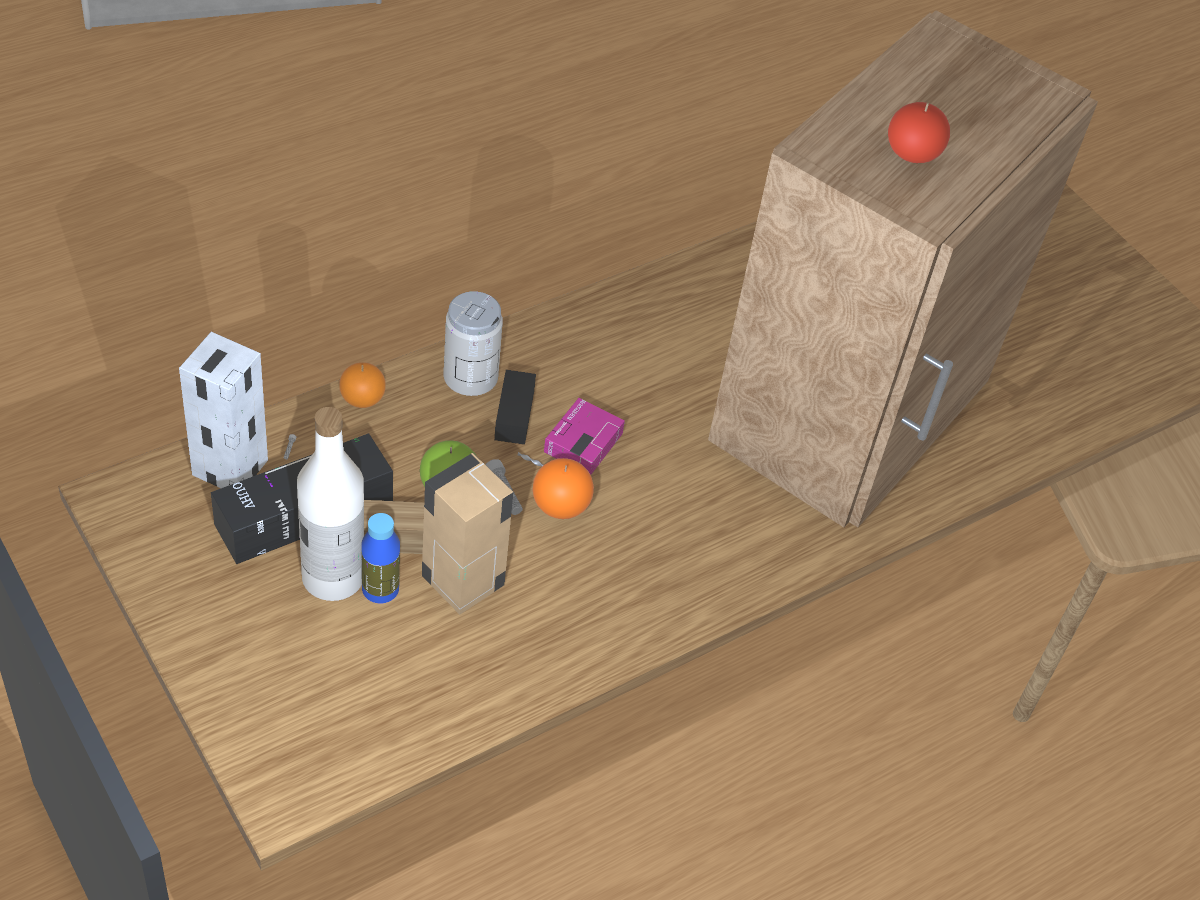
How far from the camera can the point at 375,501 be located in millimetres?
2250

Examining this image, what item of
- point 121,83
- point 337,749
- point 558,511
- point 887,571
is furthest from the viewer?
point 121,83

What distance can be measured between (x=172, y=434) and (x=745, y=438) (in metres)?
1.249

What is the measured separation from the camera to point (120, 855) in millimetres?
1989

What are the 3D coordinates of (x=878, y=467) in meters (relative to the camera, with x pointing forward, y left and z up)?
(2.261, -0.346, -0.022)

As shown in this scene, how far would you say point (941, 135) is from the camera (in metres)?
2.013

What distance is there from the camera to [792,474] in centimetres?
236.1

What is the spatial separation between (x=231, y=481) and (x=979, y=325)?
960 millimetres

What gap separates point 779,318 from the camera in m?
2.197

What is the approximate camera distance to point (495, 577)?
2.218 metres

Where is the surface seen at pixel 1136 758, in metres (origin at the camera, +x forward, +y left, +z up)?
(2.967, -0.874, -0.503)

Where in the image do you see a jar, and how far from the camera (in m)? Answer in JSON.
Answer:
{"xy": [472, 343], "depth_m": 2.353}

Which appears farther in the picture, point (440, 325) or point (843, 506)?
point (440, 325)

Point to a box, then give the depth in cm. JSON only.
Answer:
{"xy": [224, 411], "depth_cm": 217.5}

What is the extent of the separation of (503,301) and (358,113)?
602 millimetres

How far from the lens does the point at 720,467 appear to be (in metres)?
2.403

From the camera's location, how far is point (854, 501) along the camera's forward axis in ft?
7.627

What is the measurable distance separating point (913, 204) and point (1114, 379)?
70.3 cm

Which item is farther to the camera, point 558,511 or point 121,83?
point 121,83
